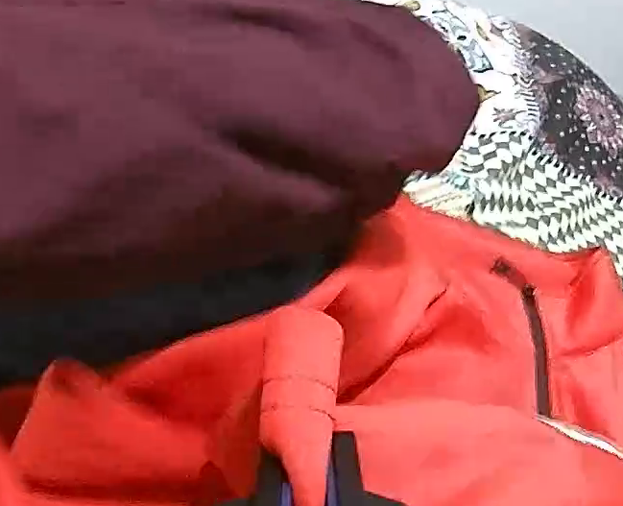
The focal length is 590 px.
How far away from the viewer does the spot at (x=257, y=77) sit? Tell me briefly.
Answer: 0.171 m or so.
How far away from the viewer does the spot at (x=102, y=372) sit? Tell me briefly.
Answer: 0.206 m or so.
How far away from the viewer does the spot at (x=585, y=204) sit? Tell me briefly.
Answer: 0.546 m or so.
